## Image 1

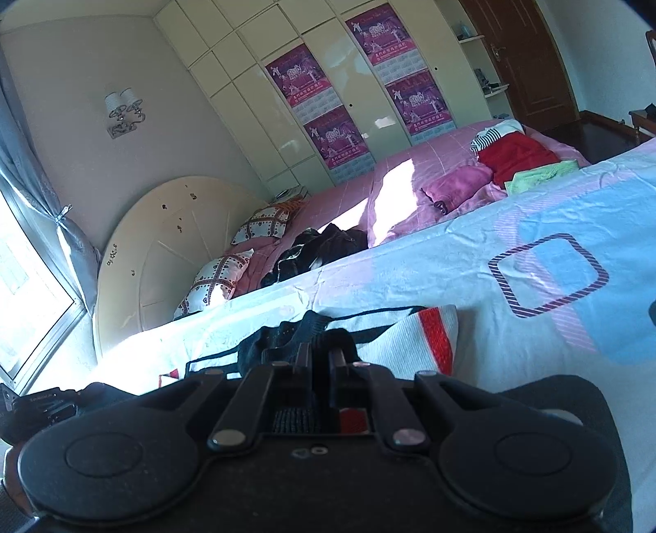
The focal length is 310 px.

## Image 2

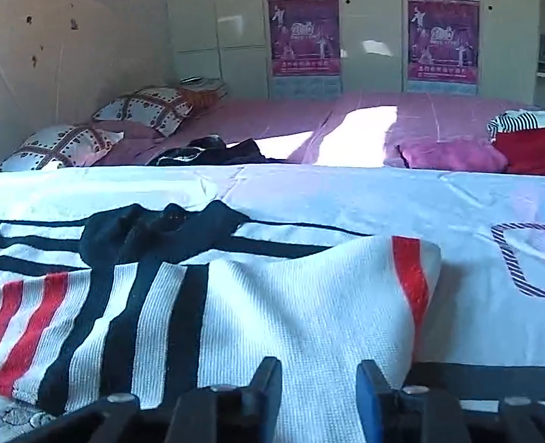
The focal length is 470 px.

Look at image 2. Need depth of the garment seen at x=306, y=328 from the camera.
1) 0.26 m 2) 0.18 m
1)
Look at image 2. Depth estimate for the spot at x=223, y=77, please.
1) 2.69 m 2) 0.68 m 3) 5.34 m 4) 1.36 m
1)
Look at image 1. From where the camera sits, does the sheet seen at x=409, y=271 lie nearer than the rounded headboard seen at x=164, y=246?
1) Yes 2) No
1)
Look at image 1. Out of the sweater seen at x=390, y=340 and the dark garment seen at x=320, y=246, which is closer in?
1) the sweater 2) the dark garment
1)
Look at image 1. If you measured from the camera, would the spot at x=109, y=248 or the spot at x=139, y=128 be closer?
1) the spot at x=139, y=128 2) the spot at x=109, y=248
2)
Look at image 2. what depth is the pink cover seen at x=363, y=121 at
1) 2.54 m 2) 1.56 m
2)
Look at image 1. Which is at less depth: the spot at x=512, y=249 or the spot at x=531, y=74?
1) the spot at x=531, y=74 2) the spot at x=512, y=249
2)
